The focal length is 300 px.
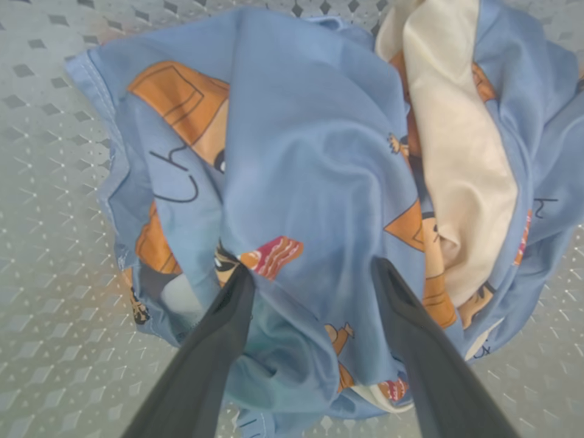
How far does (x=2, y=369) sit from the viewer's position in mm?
113

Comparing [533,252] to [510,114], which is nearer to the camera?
[510,114]

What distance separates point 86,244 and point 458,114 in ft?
0.551

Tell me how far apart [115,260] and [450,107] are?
168 millimetres

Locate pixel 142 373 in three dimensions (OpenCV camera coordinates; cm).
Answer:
(-8.3, 8.6, 17.3)

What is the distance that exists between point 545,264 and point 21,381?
0.217 metres

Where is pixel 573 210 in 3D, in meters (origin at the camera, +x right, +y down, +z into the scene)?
(0.109, -0.003, 0.109)

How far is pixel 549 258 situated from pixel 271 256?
4.66 inches

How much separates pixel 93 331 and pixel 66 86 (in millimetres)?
111

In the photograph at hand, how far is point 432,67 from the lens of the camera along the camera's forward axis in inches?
3.95

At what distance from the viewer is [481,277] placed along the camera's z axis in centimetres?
11.3

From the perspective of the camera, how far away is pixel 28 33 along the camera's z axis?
0.088m

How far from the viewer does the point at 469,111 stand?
0.331 feet

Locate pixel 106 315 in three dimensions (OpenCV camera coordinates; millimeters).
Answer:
(-94, 49, 157)

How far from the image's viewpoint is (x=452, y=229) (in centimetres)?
10.9

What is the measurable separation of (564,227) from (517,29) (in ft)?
0.256

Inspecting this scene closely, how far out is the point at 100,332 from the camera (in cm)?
15.4

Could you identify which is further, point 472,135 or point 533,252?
point 533,252

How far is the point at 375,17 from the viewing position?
4.21 inches

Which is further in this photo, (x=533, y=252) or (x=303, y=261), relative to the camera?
(x=533, y=252)

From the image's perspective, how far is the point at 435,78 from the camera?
10.1cm
